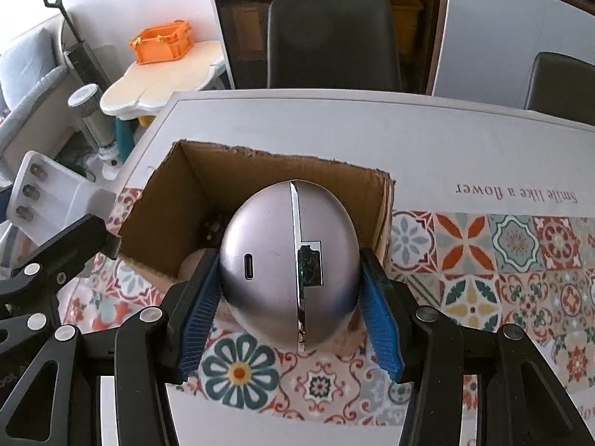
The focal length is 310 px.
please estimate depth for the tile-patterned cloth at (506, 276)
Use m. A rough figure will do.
0.32 m
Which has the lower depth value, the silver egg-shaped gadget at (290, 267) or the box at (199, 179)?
the silver egg-shaped gadget
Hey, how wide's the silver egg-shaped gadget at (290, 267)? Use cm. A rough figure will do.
5 cm
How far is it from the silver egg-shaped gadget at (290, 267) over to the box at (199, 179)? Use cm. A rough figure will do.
30 cm
